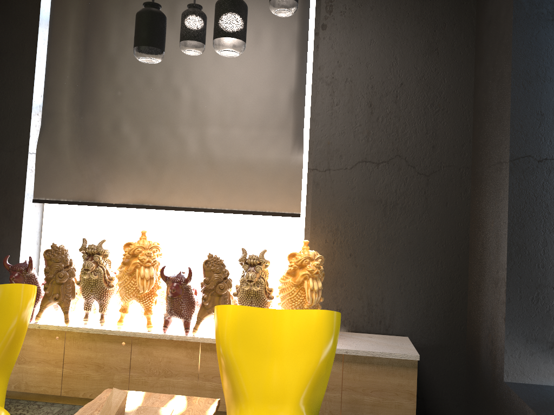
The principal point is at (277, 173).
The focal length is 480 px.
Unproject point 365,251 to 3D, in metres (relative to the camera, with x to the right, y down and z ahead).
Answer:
(0.63, 0.56, 3.39)

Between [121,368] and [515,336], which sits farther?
[121,368]

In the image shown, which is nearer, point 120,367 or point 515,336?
point 515,336

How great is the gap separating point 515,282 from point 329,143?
1.50m

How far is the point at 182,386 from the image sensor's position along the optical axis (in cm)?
306

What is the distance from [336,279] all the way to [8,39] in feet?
10.9

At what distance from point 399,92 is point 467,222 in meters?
1.04

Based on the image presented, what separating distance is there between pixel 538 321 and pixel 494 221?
1.94 ft

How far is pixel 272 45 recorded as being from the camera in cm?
378

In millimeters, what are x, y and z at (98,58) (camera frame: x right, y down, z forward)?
(-1451, -933, 3884)

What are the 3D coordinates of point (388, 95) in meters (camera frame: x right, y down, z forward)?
(0.80, -0.56, 3.45)

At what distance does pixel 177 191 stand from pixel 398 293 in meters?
1.83

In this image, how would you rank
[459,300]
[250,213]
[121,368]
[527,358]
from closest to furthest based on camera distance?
[527,358] < [121,368] < [459,300] < [250,213]

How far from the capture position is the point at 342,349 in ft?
9.67

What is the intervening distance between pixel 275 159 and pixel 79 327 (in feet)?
5.86

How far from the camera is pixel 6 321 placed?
2.56 m

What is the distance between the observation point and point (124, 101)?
3851mm

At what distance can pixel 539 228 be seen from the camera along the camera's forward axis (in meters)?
2.64

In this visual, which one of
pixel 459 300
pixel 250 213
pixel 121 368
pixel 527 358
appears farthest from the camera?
pixel 250 213

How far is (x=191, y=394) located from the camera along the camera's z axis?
3.06m

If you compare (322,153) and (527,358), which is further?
(322,153)

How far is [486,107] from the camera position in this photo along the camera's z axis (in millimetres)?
3104

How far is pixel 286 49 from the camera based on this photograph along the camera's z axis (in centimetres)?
377
